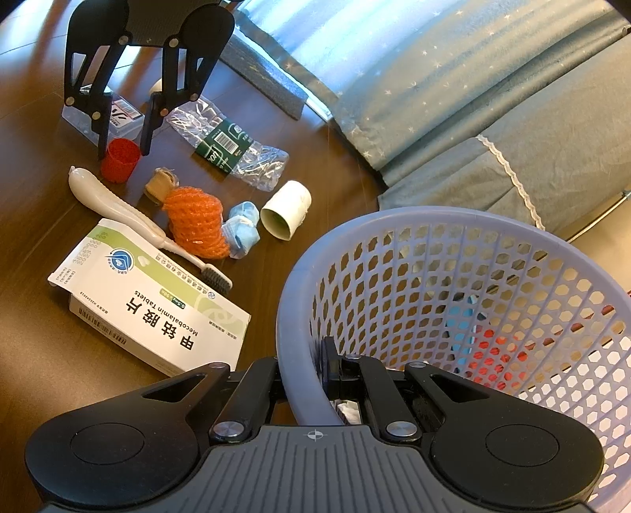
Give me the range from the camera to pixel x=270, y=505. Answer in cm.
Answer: Pixel x=270, y=505 sits about 3.8 centimeters away.
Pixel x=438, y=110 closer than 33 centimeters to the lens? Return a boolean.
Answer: False
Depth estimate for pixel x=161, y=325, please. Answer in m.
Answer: About 0.190 meters.
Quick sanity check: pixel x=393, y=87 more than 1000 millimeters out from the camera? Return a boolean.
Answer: False
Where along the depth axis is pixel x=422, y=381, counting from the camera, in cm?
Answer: It's about 7.9 centimeters away.
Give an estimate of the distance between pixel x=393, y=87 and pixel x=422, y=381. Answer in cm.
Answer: The distance is about 91.8 centimeters.
